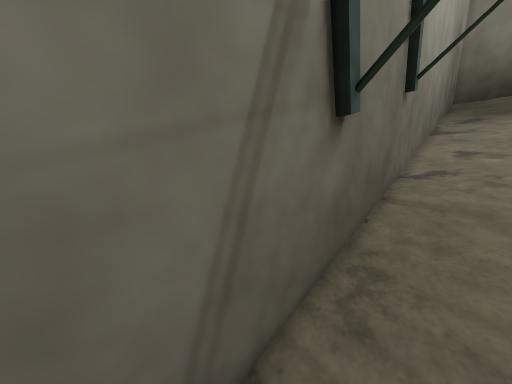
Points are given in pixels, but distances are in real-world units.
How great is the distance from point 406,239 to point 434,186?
371mm

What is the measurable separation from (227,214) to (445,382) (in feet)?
1.201

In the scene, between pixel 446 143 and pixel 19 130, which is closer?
pixel 19 130

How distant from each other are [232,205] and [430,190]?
79.8 centimetres

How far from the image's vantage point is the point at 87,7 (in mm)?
124

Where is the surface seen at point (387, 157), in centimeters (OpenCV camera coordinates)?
(47.9, -12.6, 67.0)

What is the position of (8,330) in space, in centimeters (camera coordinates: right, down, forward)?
(-16.2, 9.1, 12.1)

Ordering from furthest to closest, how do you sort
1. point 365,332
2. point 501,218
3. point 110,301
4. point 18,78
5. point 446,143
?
point 446,143, point 501,218, point 365,332, point 110,301, point 18,78

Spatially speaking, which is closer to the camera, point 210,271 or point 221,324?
point 210,271

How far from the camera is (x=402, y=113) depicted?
28.59 inches

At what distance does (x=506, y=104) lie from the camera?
171.0cm

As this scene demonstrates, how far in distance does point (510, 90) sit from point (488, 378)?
339.2 cm

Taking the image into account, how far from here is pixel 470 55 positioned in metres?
2.140

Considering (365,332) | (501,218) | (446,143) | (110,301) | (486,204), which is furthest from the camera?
(446,143)

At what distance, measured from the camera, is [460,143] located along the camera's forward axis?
1.040m

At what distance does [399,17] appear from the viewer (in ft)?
1.791

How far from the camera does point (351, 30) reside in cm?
30.5

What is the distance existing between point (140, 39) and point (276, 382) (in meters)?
0.449

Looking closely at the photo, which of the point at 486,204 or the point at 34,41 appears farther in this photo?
the point at 486,204

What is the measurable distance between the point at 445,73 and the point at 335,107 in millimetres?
1884

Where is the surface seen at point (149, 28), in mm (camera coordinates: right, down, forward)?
(-86, -132, 148)

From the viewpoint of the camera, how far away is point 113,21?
0.134 m

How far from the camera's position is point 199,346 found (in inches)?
8.87
